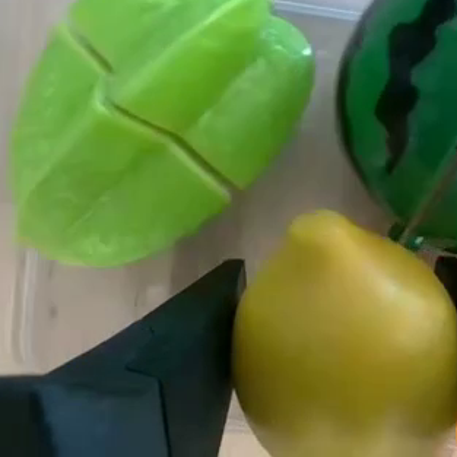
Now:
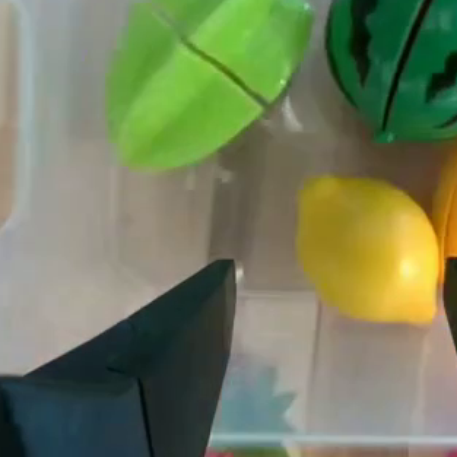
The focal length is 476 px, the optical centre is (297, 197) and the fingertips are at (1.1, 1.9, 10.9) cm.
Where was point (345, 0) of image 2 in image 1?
[375, 39]
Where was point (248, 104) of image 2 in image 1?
[211, 189]
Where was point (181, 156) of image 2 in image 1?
[114, 250]
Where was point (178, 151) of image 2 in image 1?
[111, 242]
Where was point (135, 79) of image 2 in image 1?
[51, 135]
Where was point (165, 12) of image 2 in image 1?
[98, 47]
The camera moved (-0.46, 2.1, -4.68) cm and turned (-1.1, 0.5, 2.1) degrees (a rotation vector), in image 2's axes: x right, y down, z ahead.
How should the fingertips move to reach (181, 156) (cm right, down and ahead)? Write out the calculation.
In image 1: (114, 250)
Lens distortion: small
With the camera's turn undone = (114, 250) rotated by (1.1, -0.5, -2.1) degrees = (112, 248)
Parallax in y = 248 - 156 = 92 px
Pixels from centre = 248 - 197 = 51 px
Depth = (focal length · move down - pixels from centre · move ahead) / parallax = (476 · 2.1 - 51 · (-4.68)) / 92 = (999.6 - (-238.68)) / 92 = 1238.28 / 92 = 13.5 cm
Right of the camera = (x - centre x) · depth / focal length = (181 - 297) · 13.5 / 476 = -3.3 cm
Down from the camera = (y - centre y) · depth / focal length = (156 - 197) · 13.5 / 476 = -1.2 cm
From the fingertips = (right, down, depth) - fingertips = (-3.3, -1.2, 13.5) - (1.1, 1.9, 10.9) = (-4.4, -3.1, 2.6) cm
Is that point where the fingertips would close? no
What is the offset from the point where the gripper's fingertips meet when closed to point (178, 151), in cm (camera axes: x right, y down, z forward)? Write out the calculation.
In image 1: (111, 242)
Lens distortion: small
With the camera's turn undone = (111, 242) rotated by (1.1, -0.5, -2.1) degrees = (108, 240)
Parallax in y = 240 - 151 = 89 px
Pixels from centre = 240 - 197 = 43 px
Depth = (focal length · move down - pixels from centre · move ahead) / parallax = (476 · 2.1 - 43 · (-4.68)) / 89 = (999.6 - (-201.24)) / 89 = 1200.84 / 89 = 13.5 cm
Right of the camera = (x - centre x) · depth / focal length = (178 - 297) · 13.5 / 476 = -3.4 cm
Down from the camera = (y - centre y) · depth / focal length = (151 - 197) · 13.5 / 476 = -1.3 cm
From the fingertips = (right, down, depth) - fingertips = (-3.4, -1.3, 13.5) - (1.1, 1.9, 10.9) = (-4.5, -3.2, 2.6) cm
Is that point where the fingertips would close? no
